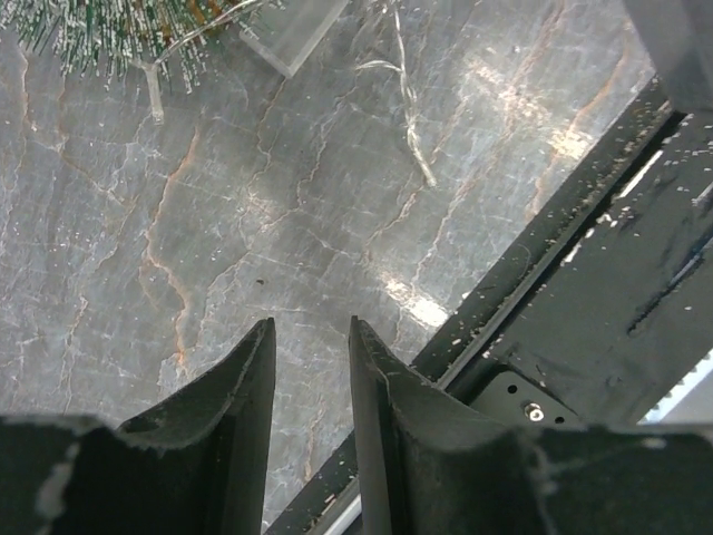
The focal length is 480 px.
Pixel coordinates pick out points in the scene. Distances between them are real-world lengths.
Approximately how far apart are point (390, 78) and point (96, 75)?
156 mm

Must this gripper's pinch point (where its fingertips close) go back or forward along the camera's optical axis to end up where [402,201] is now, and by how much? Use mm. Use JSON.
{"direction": "forward", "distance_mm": 130}

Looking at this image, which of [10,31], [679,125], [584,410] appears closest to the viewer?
[10,31]

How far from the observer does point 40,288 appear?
0.274 m

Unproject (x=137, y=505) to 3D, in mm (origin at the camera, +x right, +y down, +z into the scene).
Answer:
(-19, 21, 41)

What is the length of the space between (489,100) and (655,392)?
0.214 m

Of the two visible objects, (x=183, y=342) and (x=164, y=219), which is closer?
(x=164, y=219)

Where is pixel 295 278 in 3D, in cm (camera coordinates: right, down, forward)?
(-3.7, 0.6, 28.5)

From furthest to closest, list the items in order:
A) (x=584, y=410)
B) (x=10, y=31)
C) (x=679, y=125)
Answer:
(x=584, y=410), (x=679, y=125), (x=10, y=31)

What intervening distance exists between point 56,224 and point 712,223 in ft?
1.246

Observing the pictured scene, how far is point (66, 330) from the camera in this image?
28.3cm

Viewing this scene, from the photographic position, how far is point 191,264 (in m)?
0.278

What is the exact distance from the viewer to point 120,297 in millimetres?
280

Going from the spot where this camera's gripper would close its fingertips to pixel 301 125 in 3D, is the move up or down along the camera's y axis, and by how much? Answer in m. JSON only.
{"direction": "up", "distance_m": 0.096}

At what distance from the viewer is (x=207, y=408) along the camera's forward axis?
0.079 metres

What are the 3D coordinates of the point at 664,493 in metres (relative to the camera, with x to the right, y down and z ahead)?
(0.019, 0.014, 0.032)

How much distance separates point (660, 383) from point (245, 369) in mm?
312

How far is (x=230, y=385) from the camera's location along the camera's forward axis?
91 millimetres

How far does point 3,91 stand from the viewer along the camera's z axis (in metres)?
0.243

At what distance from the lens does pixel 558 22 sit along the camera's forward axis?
0.259m

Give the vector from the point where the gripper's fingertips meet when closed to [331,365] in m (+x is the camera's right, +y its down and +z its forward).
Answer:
(-0.002, 0.042, 0.155)

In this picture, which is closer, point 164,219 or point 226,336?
point 164,219

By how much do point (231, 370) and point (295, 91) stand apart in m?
0.196

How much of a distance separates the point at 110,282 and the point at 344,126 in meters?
0.165

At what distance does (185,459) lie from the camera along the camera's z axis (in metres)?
0.044

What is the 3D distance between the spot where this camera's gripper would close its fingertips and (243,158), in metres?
0.148

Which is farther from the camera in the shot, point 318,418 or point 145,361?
point 318,418
